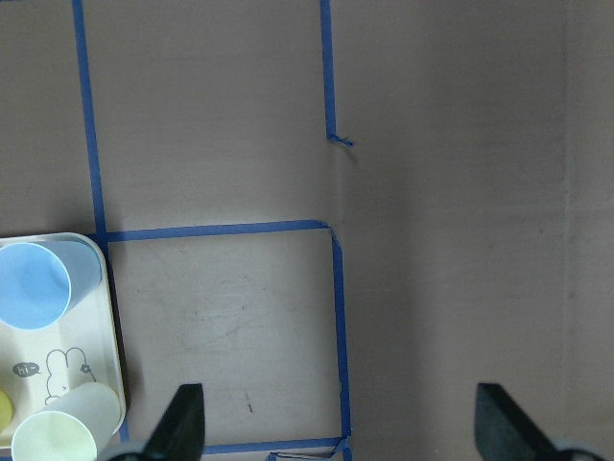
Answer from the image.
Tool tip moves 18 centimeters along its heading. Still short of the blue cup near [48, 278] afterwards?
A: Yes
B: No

A: Yes

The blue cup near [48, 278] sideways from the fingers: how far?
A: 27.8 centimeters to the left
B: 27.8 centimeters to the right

A: 27.8 centimeters to the left

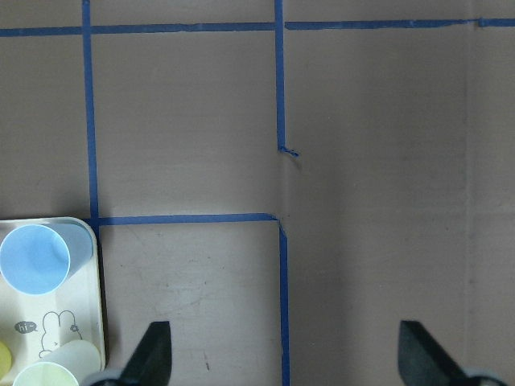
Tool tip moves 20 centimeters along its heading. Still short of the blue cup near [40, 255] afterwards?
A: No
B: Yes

B: Yes

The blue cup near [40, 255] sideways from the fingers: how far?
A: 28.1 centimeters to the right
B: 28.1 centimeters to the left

B: 28.1 centimeters to the left

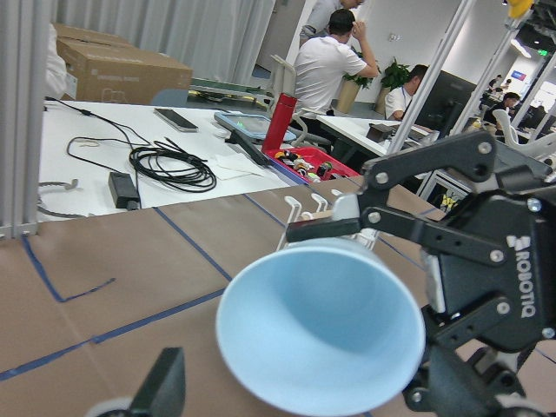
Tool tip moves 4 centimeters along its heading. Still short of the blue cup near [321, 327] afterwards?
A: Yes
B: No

A: Yes

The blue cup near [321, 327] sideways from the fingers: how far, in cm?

1.0 centimeters to the right.

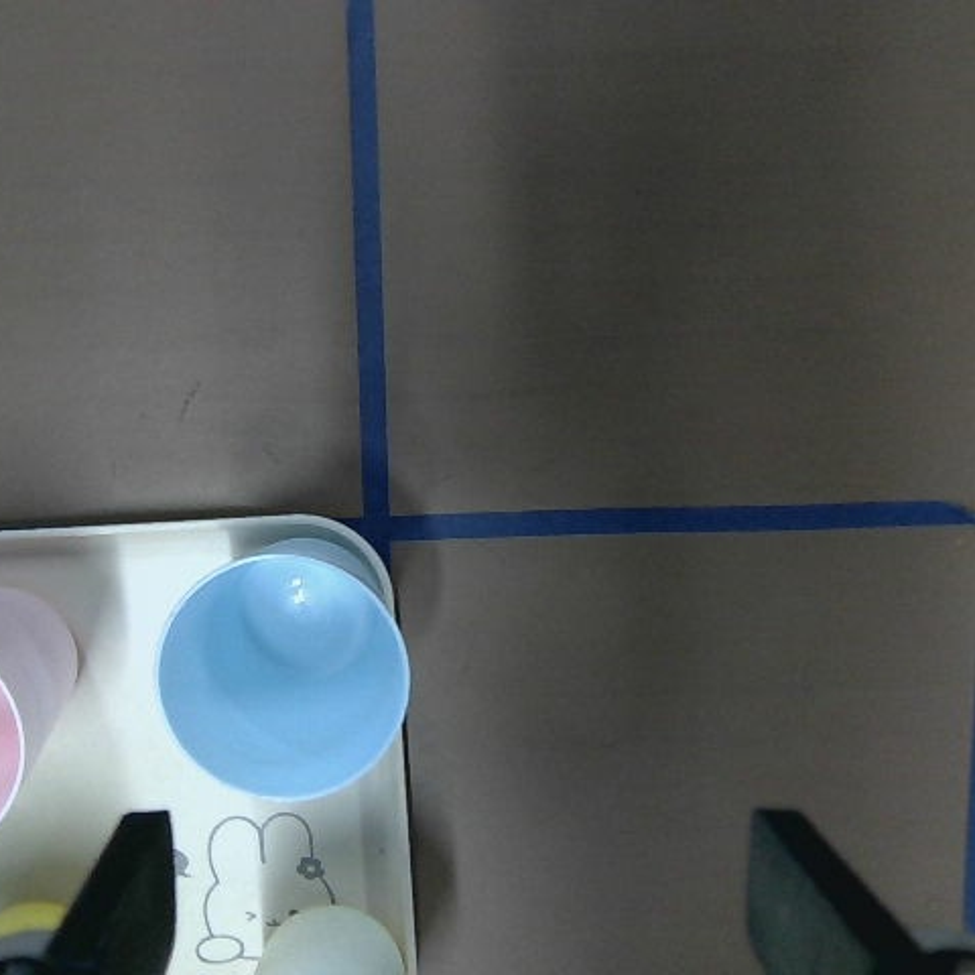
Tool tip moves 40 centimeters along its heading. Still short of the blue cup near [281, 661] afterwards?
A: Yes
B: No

B: No

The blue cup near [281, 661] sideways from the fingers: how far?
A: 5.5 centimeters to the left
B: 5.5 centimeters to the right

A: 5.5 centimeters to the left

